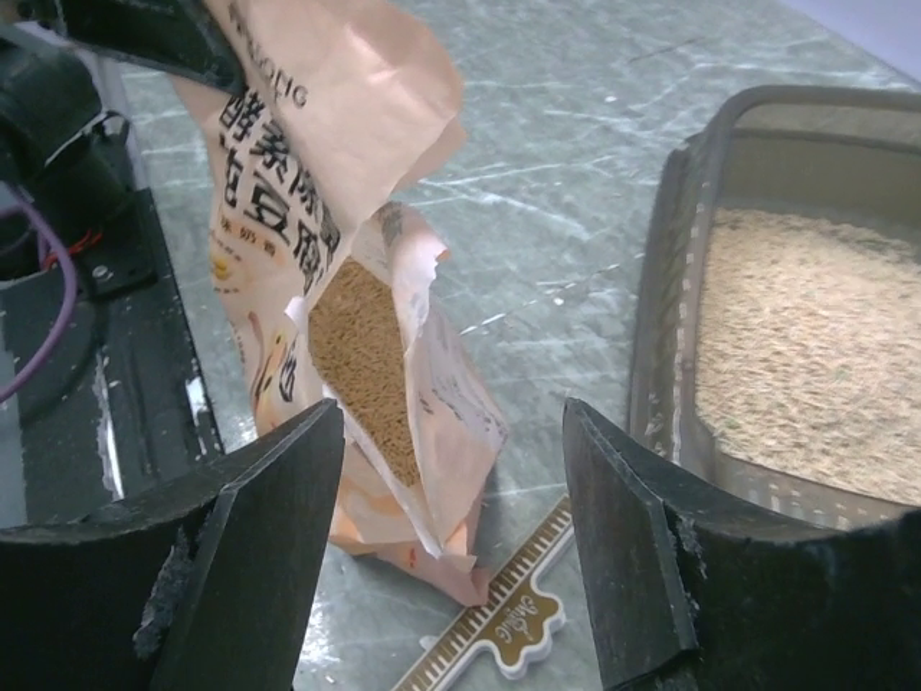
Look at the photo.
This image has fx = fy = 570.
> Tool tip moves 21 cm along its heading. Still short of the litter box at pixel (813, 151) afterwards? Yes or no?
yes
> quick check: the litter box at pixel (813, 151) left or right of the tool tip
right
